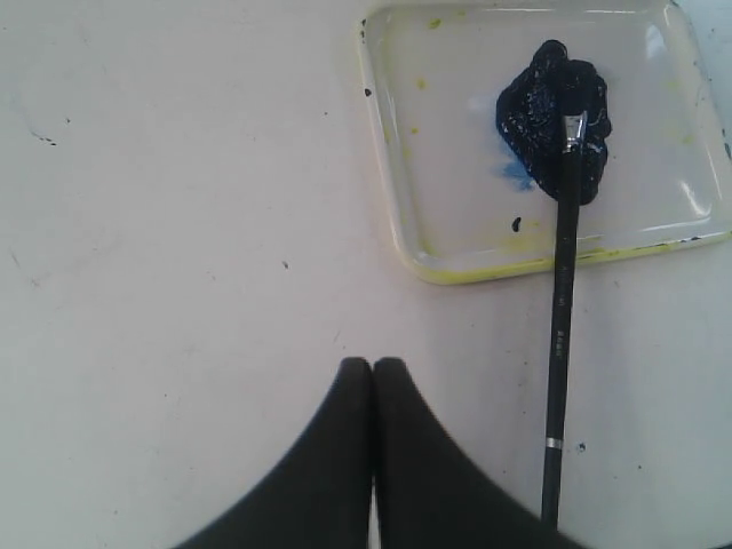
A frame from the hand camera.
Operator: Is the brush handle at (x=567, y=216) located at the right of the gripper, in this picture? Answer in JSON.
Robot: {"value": true}
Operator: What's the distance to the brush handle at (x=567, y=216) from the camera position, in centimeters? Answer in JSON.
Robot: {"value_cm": 35.6}
